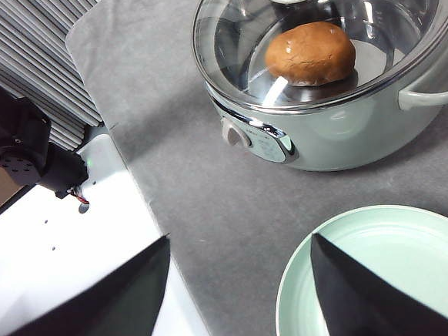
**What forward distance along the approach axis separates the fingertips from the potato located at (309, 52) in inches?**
Approximately 10.0 inches.

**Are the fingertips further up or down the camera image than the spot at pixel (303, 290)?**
In the camera image, the fingertips appear further up.

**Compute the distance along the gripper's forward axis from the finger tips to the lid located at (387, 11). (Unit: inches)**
The lid located at (387, 11): 11.7 inches.

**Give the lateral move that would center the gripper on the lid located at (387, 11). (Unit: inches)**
6.2 inches right, approximately.

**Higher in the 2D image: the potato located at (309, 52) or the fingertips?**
The potato located at (309, 52) is higher in the 2D image.

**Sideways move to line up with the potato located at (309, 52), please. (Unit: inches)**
That's 2.7 inches right.

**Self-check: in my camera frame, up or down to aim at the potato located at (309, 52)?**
Up, in the image.

